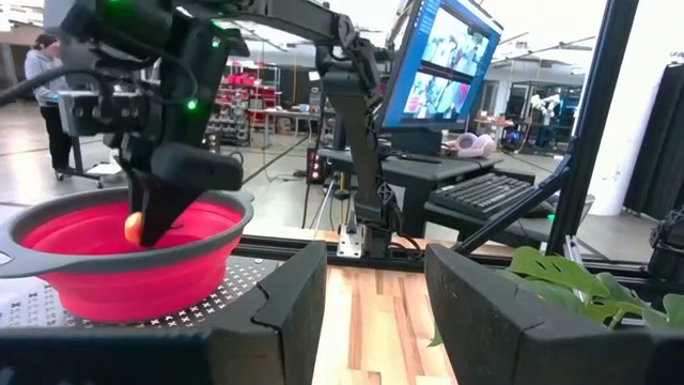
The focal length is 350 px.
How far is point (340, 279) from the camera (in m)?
0.657
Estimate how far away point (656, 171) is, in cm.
365.0
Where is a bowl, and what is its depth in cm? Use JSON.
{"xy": [118, 267], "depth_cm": 24.3}
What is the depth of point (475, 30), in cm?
114.6
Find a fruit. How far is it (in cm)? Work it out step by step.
Pixel: (133, 227)
Edge pixels: (132, 243), (134, 213)
Size in the image = √((134 - 132)² + (243 - 213)²) = 30 px
Physical size ≈ 2.8 cm
Distance = focal length · physical size / size in the image = 350 · 2.8 / 30 = 32.7 cm
